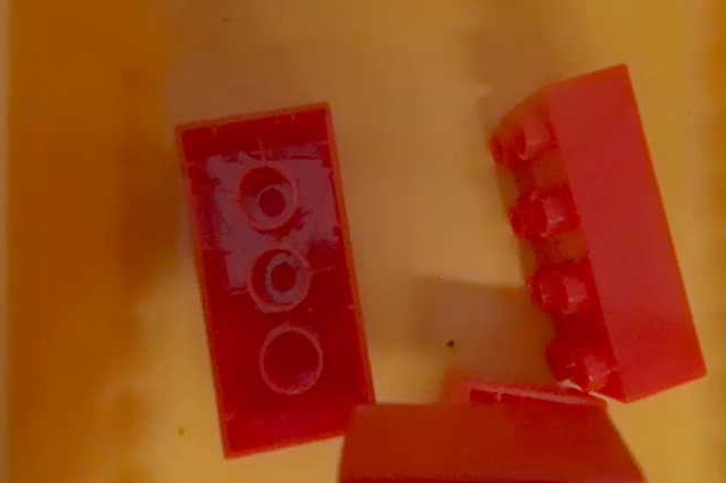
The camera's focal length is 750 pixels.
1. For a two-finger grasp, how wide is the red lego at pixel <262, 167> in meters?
0.031 m.
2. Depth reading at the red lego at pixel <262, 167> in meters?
0.153 m.
